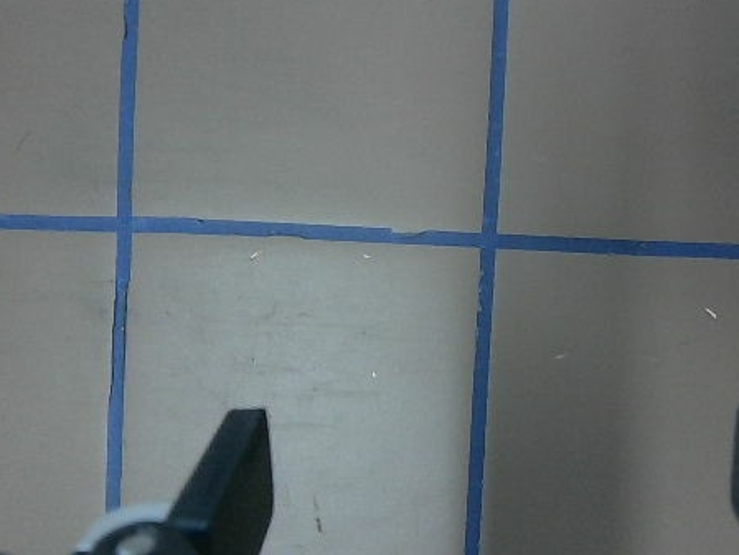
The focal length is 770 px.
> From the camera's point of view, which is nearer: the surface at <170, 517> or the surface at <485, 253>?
the surface at <170, 517>
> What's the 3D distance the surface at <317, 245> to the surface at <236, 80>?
approximately 12.0 cm
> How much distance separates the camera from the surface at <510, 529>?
approximately 51.2 cm
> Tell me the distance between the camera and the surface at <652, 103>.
approximately 47.9 cm
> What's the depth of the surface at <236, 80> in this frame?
approximately 50.8 cm
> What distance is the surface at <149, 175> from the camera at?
approximately 51.9 cm
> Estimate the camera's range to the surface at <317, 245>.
approximately 51.1 cm
